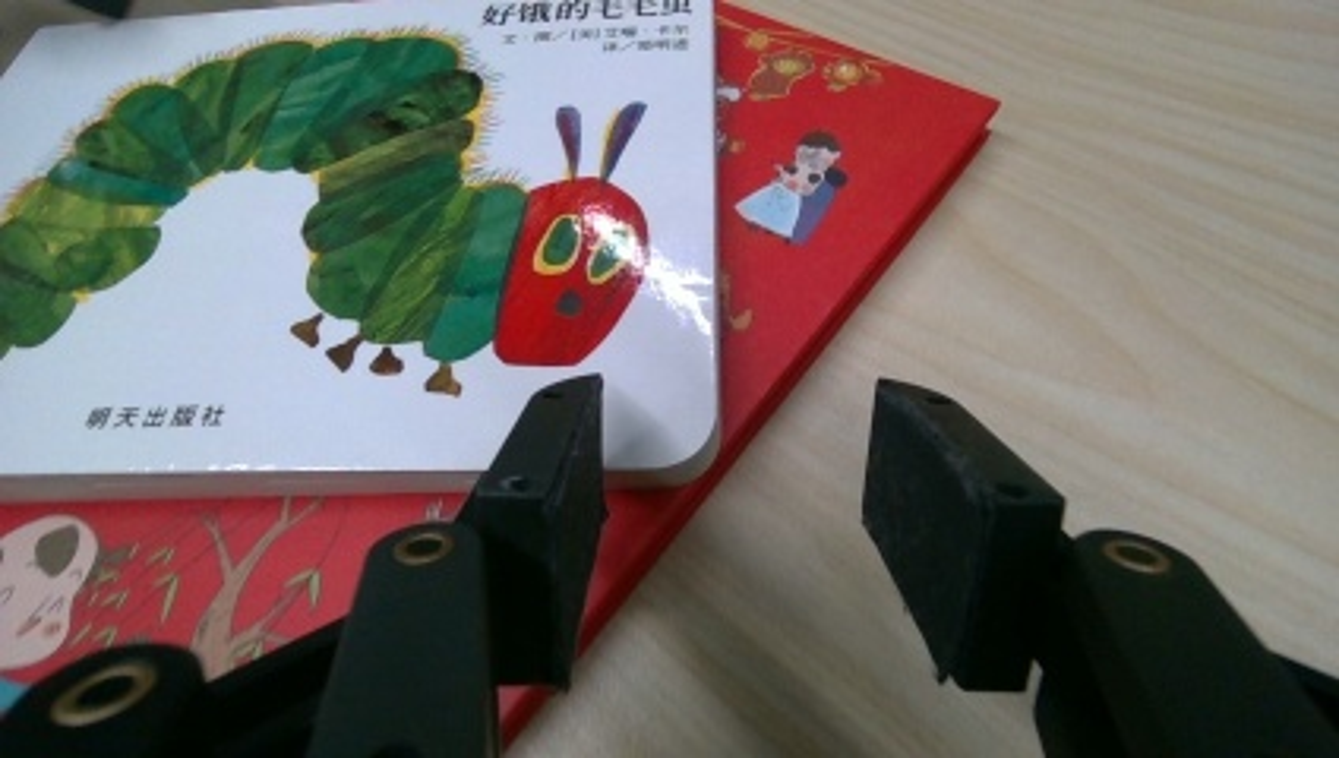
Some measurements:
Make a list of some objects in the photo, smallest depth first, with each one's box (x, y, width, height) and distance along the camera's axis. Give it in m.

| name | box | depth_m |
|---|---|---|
| white caterpillar book | [0, 0, 720, 502] | 0.133 |
| red hardcover book | [0, 6, 998, 701] | 0.146 |

